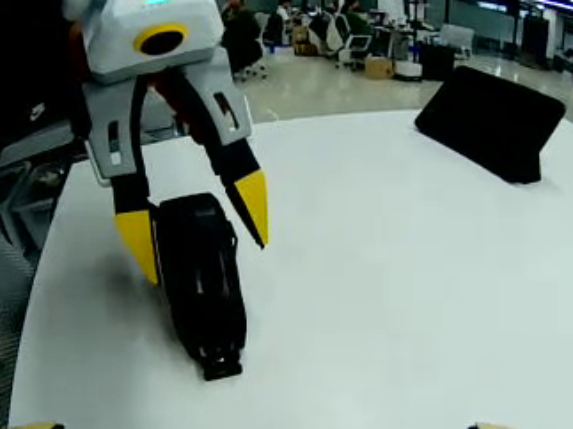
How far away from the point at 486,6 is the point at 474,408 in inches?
267.23

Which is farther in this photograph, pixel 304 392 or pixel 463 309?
pixel 463 309

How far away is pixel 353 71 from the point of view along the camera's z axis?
178.01 inches

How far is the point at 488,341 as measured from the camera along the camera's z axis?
0.228m

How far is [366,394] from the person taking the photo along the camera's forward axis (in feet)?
0.655

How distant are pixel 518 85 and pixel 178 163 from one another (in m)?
0.502

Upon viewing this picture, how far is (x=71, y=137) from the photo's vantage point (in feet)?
3.041

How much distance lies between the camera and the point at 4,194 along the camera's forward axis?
3.573ft

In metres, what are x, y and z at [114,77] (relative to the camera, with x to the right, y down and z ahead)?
(-0.096, -0.081, 0.190)

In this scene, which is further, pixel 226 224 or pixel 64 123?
pixel 64 123

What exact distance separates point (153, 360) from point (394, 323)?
166 mm

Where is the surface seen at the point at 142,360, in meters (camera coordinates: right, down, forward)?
(-0.093, 0.095, 0.220)

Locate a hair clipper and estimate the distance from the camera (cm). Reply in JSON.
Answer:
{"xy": [201, 284], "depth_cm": 20.2}

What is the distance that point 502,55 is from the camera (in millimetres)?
5098

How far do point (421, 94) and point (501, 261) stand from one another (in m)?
3.899

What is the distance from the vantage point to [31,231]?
1199 millimetres

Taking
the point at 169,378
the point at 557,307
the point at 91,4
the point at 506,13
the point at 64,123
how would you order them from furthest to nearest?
the point at 506,13 → the point at 64,123 → the point at 557,307 → the point at 169,378 → the point at 91,4

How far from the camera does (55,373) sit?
0.204 meters
